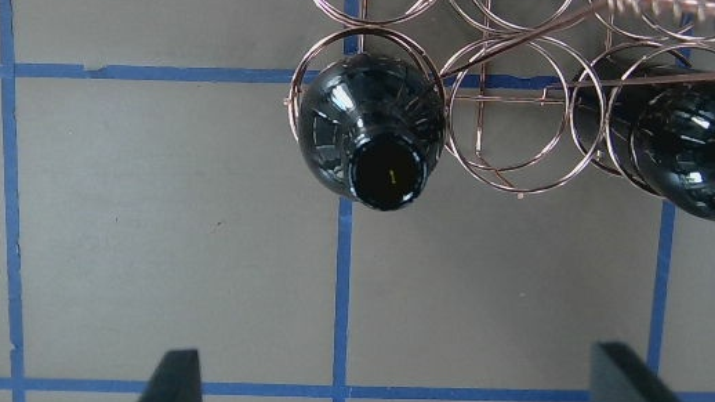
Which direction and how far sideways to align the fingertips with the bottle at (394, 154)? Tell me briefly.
4 millimetres to the right, roughly.

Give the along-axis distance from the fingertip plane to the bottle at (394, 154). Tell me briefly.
Around 49 millimetres to go.

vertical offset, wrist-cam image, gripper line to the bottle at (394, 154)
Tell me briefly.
Estimate: 45 millimetres up.

